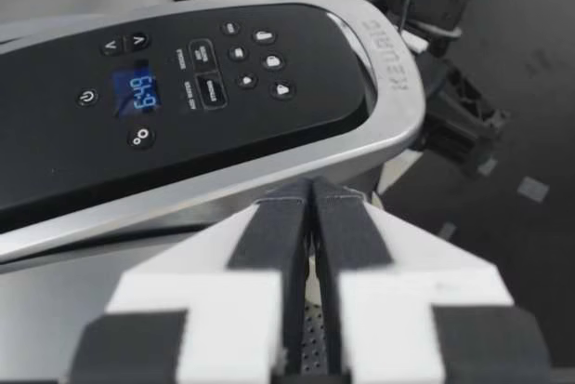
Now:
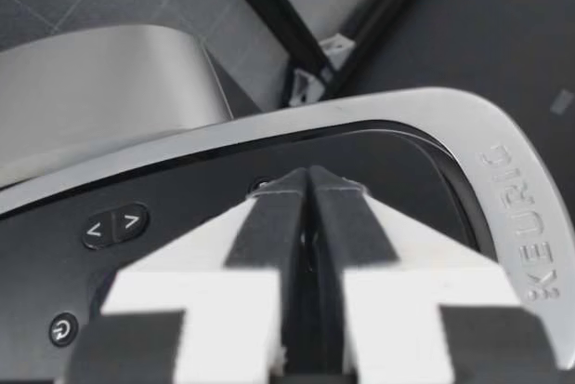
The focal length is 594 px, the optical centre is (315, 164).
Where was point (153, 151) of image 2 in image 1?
[152, 9]
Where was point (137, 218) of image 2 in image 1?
[142, 39]
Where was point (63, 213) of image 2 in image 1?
[85, 38]
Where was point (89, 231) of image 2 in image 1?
[107, 45]
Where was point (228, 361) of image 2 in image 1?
on the gripper
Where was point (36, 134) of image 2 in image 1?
[56, 6]
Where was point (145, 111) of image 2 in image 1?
[137, 4]
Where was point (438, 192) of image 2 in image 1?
[339, 34]
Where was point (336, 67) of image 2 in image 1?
hidden
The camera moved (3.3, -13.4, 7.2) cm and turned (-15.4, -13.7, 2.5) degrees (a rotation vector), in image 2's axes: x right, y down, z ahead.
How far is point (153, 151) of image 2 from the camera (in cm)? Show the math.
In image 1: (152, 9)
Lens distortion: small
Corrected for the turn = (152, 9) rotated by (15.4, 13.7, -2.5) degrees = (278, -164)
Parallax in y = -164 - 151 = -315 px
Pixels from centre = -164 - 164 = -328 px
Depth = (focal length * move down - pixels from centre * move ahead) / parallax = (594 * (-13.4) - (-328) * 7.2) / (-315) = (-7959.6 - (-2361.6)) / (-315) = -5598 / (-315) = 17.8 cm
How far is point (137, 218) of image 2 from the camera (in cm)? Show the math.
In image 1: (142, 39)
Lens distortion: small
Corrected for the turn = (142, 39) rotated by (15.4, 13.7, -2.5) degrees = (271, -128)
Parallax in y = -128 - 218 = -346 px
Pixels from centre = -128 - 164 = -292 px
Depth = (focal length * move down - pixels from centre * move ahead) / parallax = (594 * (-13.4) - (-292) * 7.2) / (-346) = (-7959.6 - (-2102.4)) / (-346) = -5857.2 / (-346) = 16.9 cm
